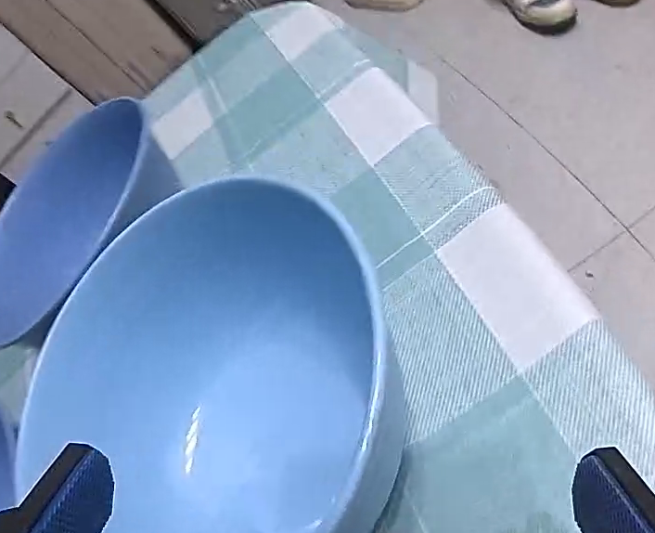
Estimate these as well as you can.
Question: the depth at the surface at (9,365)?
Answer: Roughly 43.1 cm from the viewpoint.

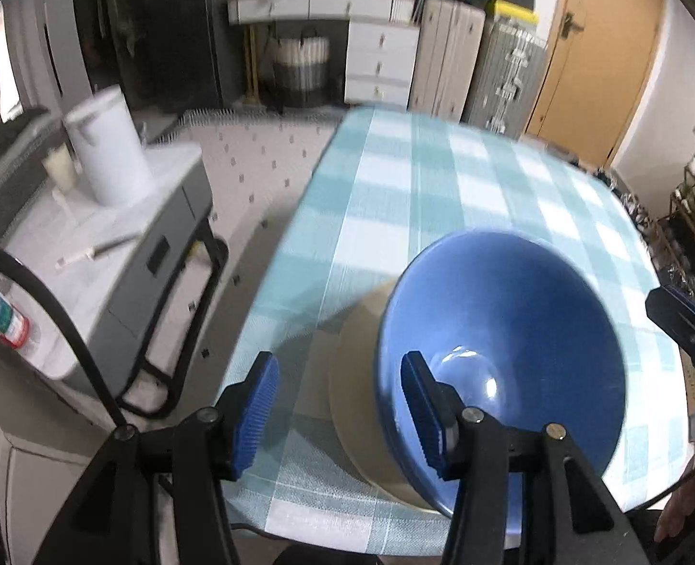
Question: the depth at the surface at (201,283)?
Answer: Roughly 78.5 cm from the viewpoint.

